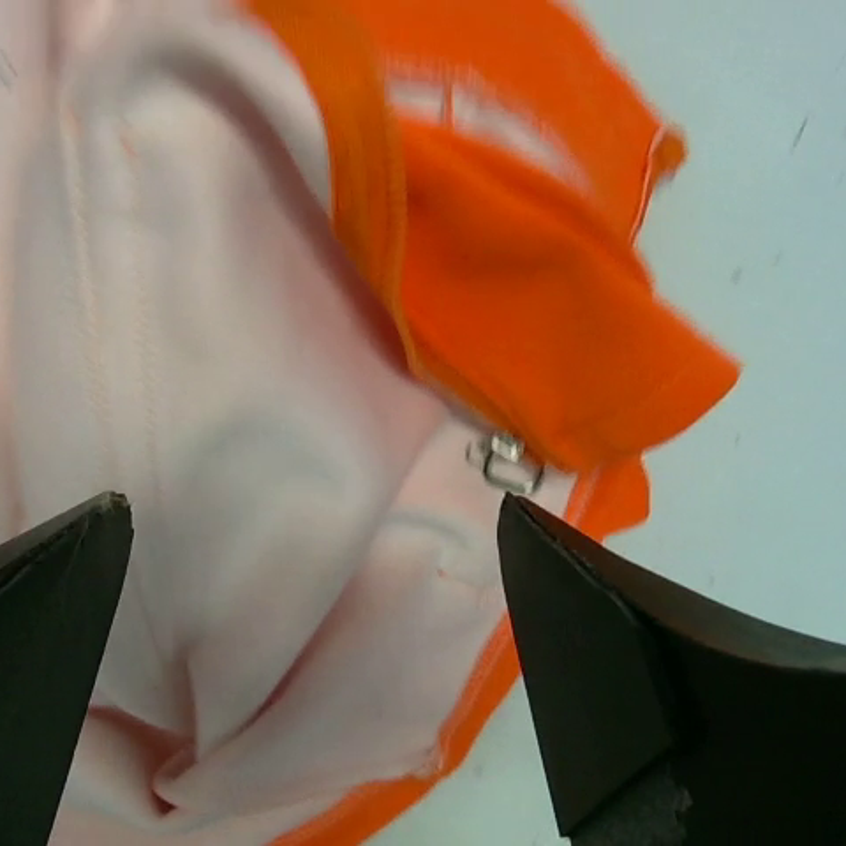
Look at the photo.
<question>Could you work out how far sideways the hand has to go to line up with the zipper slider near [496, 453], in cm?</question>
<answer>Estimate: 6.4 cm right.</answer>
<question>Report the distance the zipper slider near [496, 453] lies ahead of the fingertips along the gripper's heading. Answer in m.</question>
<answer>Close to 0.080 m.</answer>
